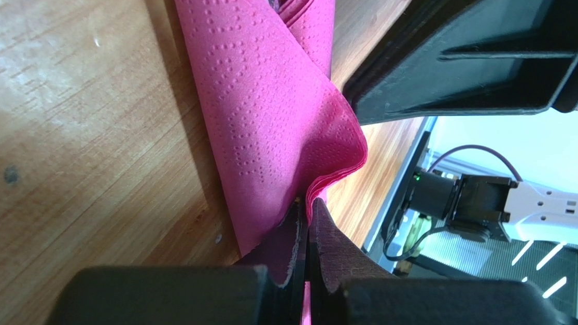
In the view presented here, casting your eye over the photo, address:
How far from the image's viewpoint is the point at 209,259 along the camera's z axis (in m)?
0.11

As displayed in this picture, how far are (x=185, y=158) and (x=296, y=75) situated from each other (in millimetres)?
35

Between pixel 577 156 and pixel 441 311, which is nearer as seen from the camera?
pixel 441 311

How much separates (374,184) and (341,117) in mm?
218

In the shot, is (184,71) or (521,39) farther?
(521,39)

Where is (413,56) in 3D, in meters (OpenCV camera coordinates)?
(0.040, -0.034, 0.107)

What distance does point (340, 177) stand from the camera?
118 mm

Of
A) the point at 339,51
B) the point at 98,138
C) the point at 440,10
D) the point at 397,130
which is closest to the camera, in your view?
the point at 98,138

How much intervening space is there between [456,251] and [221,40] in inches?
190.05

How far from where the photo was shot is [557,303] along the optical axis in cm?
366.7

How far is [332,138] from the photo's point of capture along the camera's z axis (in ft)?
0.38

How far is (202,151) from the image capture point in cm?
9.1

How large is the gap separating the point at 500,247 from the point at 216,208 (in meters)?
5.03

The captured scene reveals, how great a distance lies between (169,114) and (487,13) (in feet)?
0.33

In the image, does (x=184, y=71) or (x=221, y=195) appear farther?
(x=221, y=195)

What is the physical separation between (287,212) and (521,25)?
0.10m

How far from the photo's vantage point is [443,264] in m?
4.11

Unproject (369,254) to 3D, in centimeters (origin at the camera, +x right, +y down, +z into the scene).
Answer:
(10.2, 11.6, 41.9)

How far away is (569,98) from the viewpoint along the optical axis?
120 millimetres

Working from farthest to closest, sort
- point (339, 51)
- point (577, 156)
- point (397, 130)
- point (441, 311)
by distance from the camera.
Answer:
1. point (577, 156)
2. point (397, 130)
3. point (339, 51)
4. point (441, 311)

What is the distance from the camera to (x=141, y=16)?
0.06 metres

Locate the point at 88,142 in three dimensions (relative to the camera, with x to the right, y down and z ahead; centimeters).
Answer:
(-3.7, -0.4, 6.4)

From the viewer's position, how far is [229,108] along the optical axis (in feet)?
0.26
